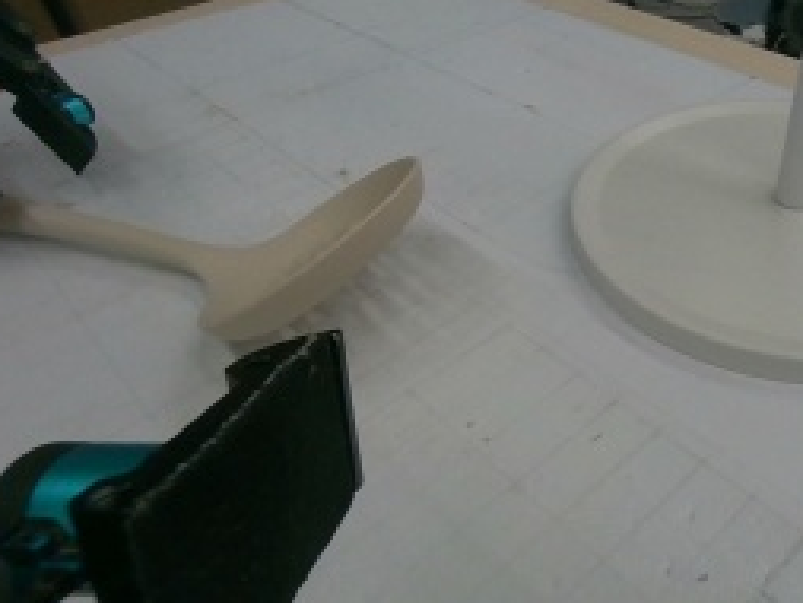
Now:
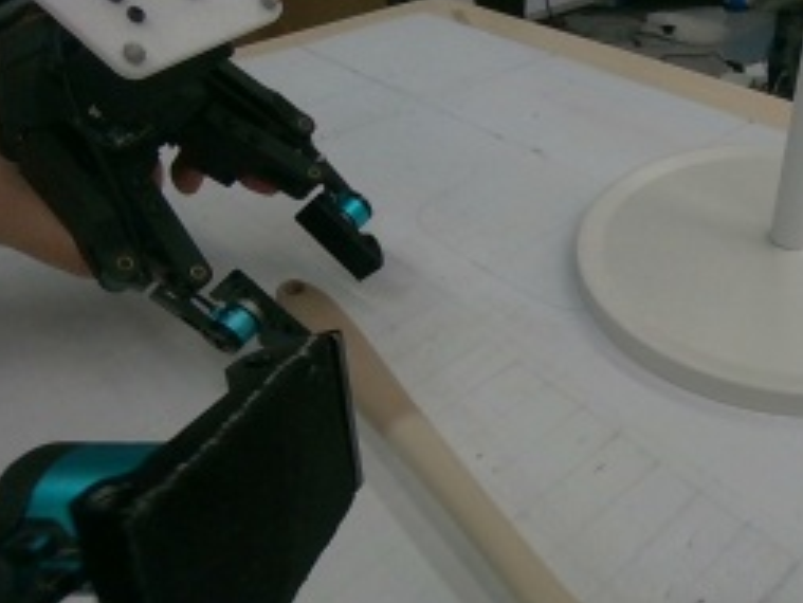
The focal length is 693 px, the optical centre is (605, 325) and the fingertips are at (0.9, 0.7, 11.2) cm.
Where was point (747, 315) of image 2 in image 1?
[751, 278]
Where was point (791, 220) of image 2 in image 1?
[797, 180]
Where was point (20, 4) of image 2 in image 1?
out of view
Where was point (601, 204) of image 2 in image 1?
[598, 162]
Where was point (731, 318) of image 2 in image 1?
[735, 281]
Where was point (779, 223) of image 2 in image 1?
[784, 183]
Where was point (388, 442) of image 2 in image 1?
[375, 410]
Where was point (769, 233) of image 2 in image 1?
[774, 192]
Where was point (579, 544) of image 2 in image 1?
[575, 517]
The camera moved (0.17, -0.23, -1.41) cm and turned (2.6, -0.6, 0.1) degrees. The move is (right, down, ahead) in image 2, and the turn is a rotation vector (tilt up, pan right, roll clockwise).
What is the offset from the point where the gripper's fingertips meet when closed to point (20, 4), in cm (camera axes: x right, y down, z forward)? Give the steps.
In image 1: out of view, so can't triangulate
Estimated depth ≈ 22.2 cm
Right of the camera ≈ -18.9 cm
Down from the camera ≈ -10.4 cm
From the fingertips = (right, down, depth) - fingertips = (-18.9, -10.4, 22.2) - (0.9, 0.7, 11.2) = (-19.8, -11.1, 11.0) cm
Between the fingers? no
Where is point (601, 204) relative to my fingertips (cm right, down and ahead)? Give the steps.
In image 1: (598, 162)
Lens distortion: small
With the camera's turn undone = (598, 162) rotated by (-2.6, 0.6, -0.1) degrees = (605, 195)
Disparity in y = 195 - 204 = -9 px, too small to triangulate
Estimated depth ≈ 36.4 cm
Right of the camera = (x - centre x) × depth / focal length = (601 - 605) × 36.4 / 693 = -0.2 cm
Down from the camera = (y - centre y) × depth / focal length = (204 - 325) × 36.4 / 693 = -6.4 cm
From the fingertips = (right, down, depth) - fingertips = (-0.2, -6.4, 36.4) - (0.9, 0.7, 11.2) = (-1.1, -7.1, 25.2) cm
Between the fingers? no
